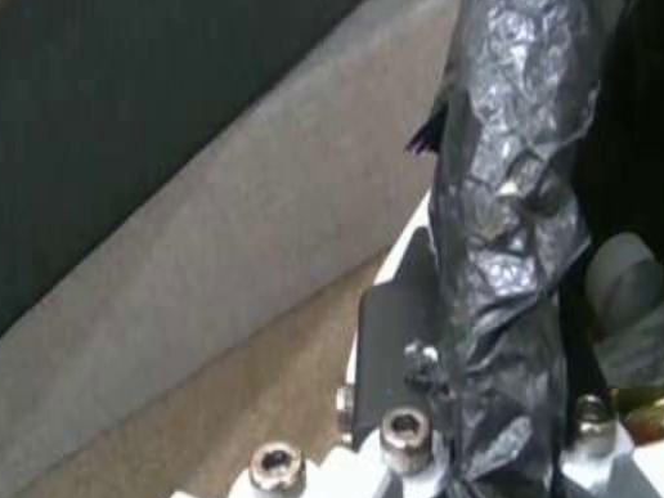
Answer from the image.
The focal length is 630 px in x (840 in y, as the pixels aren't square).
### does the spot at pixel (279, 88) sit further than 0.2 meters away from the lens
1. Yes
2. No
1

### Depth of the spot at pixel (92, 79) from the viewer?
1. 0.115 meters
2. 0.331 meters
3. 0.195 meters
4. 0.562 meters
2

### Give me the range from the camera to the spot at pixel (9, 70).
1. 0.138 meters
2. 0.666 meters
3. 0.304 meters
3

### Please tell me the depth of the spot at pixel (131, 252) as seen from the camera.
1. 1.407 meters
2. 0.430 meters
3. 0.778 meters
2

### Checking: how far is the spot at pixel (319, 398) from my camera right now?
1. 0.503 meters
2. 1.559 meters
3. 0.885 meters
4. 0.285 meters
1

